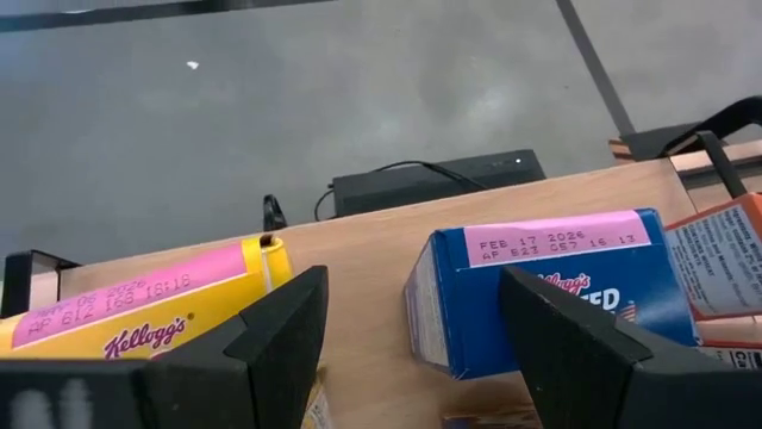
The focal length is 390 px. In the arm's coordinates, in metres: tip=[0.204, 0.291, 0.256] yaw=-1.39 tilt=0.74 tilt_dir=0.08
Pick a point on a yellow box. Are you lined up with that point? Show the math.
Yellow box: pixel (131, 311)
Going straight down, the gripper lands at: (384, 330)
Offset right in the image ≈ -0.075 m
Offset up in the image ≈ -0.009 m, ignoring height (the point only appears above the landing spot because of the viewpoint)
Image right, in the arm's axes = (cos(yaw), sin(yaw)) = (cos(-1.39), sin(-1.39)) = (0.180, -0.984)
Image up, in the arm's axes = (-sin(yaw), cos(yaw)) = (0.984, 0.180)
Move = offset right × image right + offset up × image up = -0.075 × (0.180, -0.984) + (-0.009) × (0.984, 0.180) = (-0.022, 0.072) m
New position = tip + move = (0.204, 0.291) + (-0.022, 0.072) = (0.182, 0.363) m
Distance to move = √((-0.022)² + 0.072²) = 0.075 m
Lined up (within 0.02 m)? 0.075 ≥ 0.02, so no
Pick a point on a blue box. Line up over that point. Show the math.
Blue box: pixel (560, 268)
Going straight down, the gripper lands at: (384, 330)
Offset right in the image ≈ 0.041 m
Offset up in the image ≈ 0.005 m
Image right, in the arm's axes = (cos(yaw), sin(yaw)) = (cos(-1.39), sin(-1.39)) = (0.180, -0.984)
Image up, in the arm's axes = (-sin(yaw), cos(yaw)) = (0.984, 0.180)
Move = offset right × image right + offset up × image up = 0.041 × (0.180, -0.984) + 0.005 × (0.984, 0.180) = (0.012, -0.039) m
New position = tip + move = (0.204, 0.291) + (0.012, -0.039) = (0.216, 0.252) m
Distance to move = √(0.012² + (-0.039)²) = 0.041 m
Lined up before moving (within 0.02 m)? 0.041 ≥ 0.02, so no
